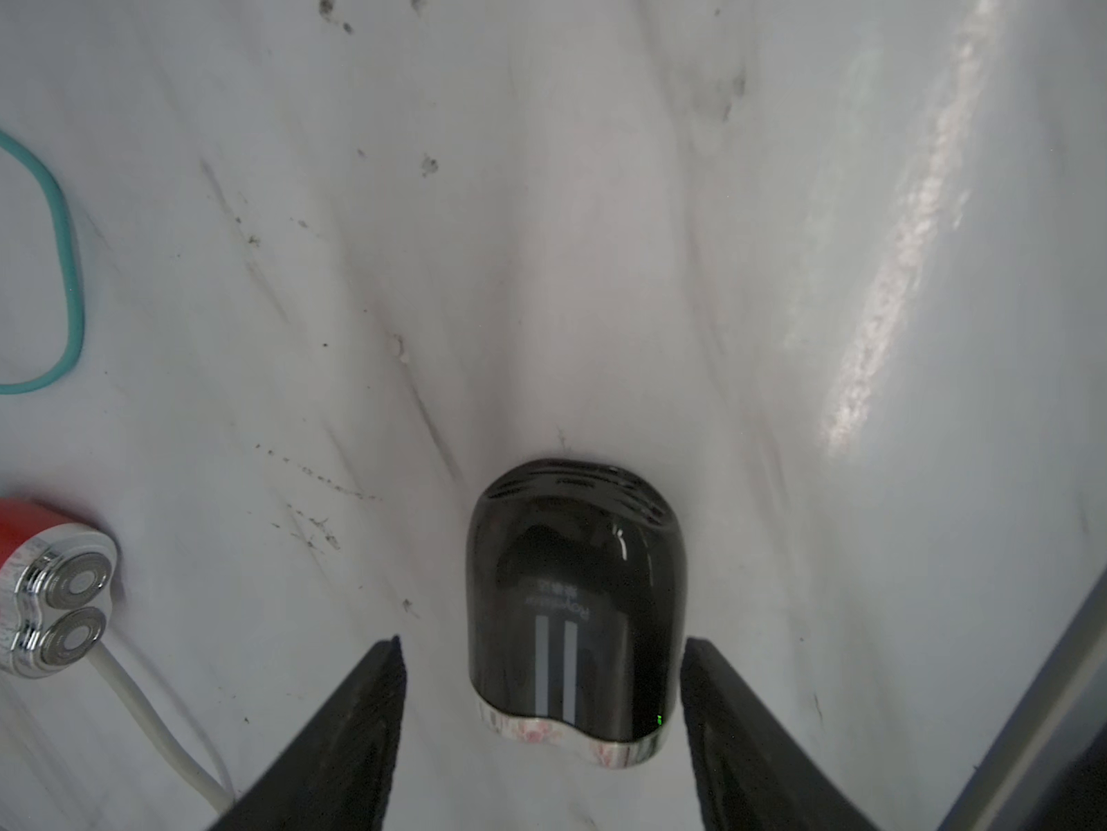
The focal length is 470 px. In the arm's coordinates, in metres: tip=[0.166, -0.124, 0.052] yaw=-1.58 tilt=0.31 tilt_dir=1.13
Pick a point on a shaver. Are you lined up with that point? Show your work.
Shaver: at (19, 566)
Going straight down, the gripper lands at: (561, 619)
Offset right in the picture ≈ -0.204 m
Offset up in the picture ≈ -0.029 m (measured in the arm's xy plane; from this camera angle, the point appears above the landing spot)
Picture right, in the arm's axes = (cos(yaw), sin(yaw)) = (cos(-1.58), sin(-1.58)) = (-0.009, -1.000)
Picture up, in the arm's axes = (-sin(yaw), cos(yaw)) = (1.000, -0.009)
Move = offset right * picture right + offset up * picture up = -0.204 * (-0.009, -1.000) + (-0.029) * (1.000, -0.009) = (-0.027, 0.204) m
Target = tip + move = (0.166, -0.124) + (-0.027, 0.204) = (0.139, 0.080) m
Distance to move = sqrt((-0.027)^2 + 0.204^2) = 0.206 m
Lined up (within 0.02 m)? 0.206 >= 0.02, so no
